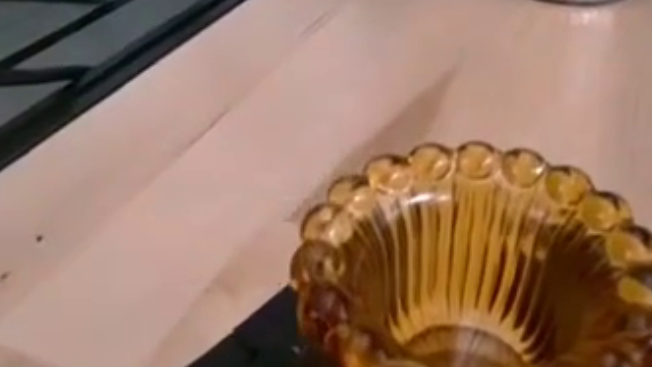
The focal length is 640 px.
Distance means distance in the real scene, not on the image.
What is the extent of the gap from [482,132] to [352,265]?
17.3cm

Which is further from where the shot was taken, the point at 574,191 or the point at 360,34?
the point at 360,34

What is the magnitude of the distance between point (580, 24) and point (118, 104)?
0.223 metres

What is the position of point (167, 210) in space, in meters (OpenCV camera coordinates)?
(-0.050, 0.009, 0.210)

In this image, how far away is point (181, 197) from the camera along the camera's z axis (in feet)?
0.706

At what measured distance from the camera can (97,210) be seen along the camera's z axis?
0.211 meters

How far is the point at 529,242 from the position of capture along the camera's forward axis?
0.269 feet

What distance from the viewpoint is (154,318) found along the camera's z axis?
0.579 ft

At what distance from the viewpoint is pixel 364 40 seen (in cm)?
30.3

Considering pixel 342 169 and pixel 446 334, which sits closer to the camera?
pixel 446 334

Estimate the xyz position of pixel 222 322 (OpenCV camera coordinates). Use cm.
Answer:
(-2.7, 3.7, 17.5)

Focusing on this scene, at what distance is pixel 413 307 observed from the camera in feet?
0.296

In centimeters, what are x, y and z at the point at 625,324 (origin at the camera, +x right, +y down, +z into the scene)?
(3.2, 1.5, 6.5)

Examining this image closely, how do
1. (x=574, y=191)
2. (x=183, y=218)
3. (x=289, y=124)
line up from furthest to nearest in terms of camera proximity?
(x=289, y=124), (x=183, y=218), (x=574, y=191)

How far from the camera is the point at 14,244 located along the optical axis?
0.201m

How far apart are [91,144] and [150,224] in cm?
5.4

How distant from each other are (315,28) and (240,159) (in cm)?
11.0

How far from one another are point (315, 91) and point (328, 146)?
0.040 m

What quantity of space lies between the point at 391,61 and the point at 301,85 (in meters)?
0.044

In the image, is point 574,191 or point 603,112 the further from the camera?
point 603,112

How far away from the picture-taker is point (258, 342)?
0.073 metres

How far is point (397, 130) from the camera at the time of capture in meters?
0.243

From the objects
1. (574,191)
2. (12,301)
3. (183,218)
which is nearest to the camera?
(574,191)
